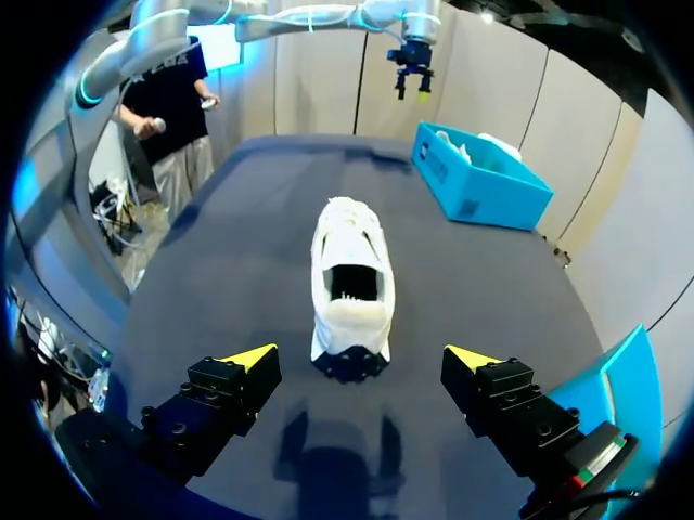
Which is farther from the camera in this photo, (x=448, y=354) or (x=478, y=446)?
(x=478, y=446)

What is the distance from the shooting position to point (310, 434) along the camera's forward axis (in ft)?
0.641

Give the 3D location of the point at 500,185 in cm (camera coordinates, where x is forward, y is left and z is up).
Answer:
(41.0, -30.2, 17.7)

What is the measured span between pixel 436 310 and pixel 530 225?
0.441 metres

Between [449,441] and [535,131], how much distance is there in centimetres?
222.3

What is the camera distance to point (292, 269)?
348 millimetres

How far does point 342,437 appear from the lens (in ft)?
0.649

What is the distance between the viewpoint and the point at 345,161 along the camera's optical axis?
2.091 feet

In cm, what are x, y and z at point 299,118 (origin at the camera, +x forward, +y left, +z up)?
(155.9, 51.5, 123.1)

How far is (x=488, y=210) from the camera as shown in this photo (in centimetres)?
46.3

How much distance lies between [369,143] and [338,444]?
895 millimetres

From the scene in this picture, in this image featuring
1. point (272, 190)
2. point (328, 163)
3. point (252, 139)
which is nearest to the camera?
point (272, 190)

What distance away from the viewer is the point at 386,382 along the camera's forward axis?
247 millimetres

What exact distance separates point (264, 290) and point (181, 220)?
319mm

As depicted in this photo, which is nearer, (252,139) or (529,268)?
(529,268)

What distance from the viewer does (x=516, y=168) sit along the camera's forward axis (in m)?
0.548

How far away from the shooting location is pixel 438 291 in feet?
1.141
